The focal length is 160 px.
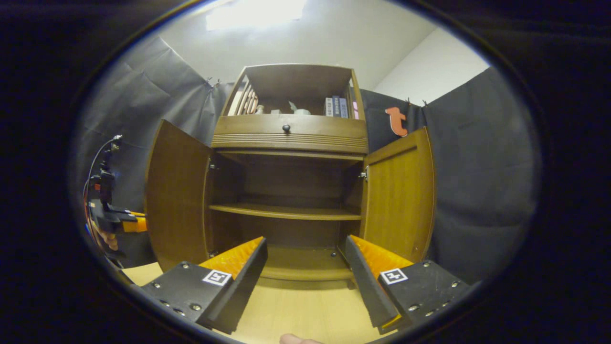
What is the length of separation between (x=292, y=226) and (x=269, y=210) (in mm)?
349

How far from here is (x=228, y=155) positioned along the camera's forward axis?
0.52 meters

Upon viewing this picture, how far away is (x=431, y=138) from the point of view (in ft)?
0.68

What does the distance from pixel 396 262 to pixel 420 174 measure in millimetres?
226

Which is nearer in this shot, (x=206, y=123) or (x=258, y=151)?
(x=258, y=151)

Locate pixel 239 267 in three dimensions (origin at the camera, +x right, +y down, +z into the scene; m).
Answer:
(-0.048, 0.076, 0.085)

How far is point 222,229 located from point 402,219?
26.07 inches

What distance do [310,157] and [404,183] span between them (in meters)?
0.32

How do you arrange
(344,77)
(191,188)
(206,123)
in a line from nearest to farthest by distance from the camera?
1. (191,188)
2. (344,77)
3. (206,123)

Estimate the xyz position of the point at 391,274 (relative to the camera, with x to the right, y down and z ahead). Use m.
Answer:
(0.052, 0.067, 0.063)

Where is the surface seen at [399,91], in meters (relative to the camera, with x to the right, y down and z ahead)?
(1.156, -1.185, 1.355)

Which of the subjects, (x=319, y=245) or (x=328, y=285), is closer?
(x=328, y=285)

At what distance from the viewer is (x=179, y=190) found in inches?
12.83

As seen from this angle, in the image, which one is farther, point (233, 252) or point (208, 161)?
point (208, 161)

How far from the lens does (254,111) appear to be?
866mm

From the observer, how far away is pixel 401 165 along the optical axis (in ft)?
0.99

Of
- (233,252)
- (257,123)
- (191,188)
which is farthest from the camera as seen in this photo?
(257,123)

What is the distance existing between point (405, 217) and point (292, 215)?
33.5cm

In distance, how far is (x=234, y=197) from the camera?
695 millimetres

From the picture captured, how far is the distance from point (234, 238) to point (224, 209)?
0.32m

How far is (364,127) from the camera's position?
0.50 metres

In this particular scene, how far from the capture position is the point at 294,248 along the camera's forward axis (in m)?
0.80

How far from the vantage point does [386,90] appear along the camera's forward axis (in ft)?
5.38
